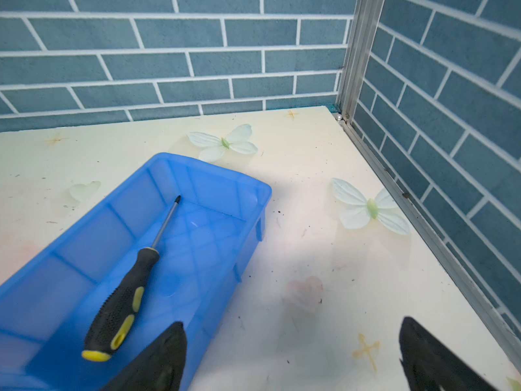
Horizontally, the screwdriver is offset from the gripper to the left.
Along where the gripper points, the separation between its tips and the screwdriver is 4.8 cm.
